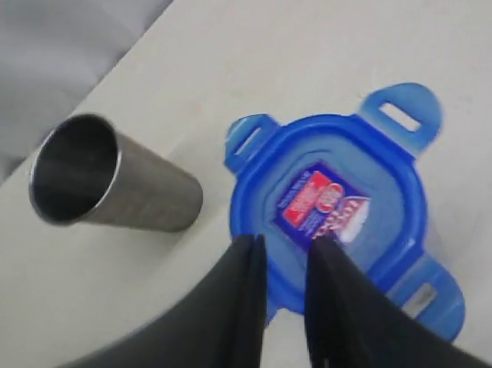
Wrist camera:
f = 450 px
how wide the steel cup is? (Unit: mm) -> Just about 72 mm.
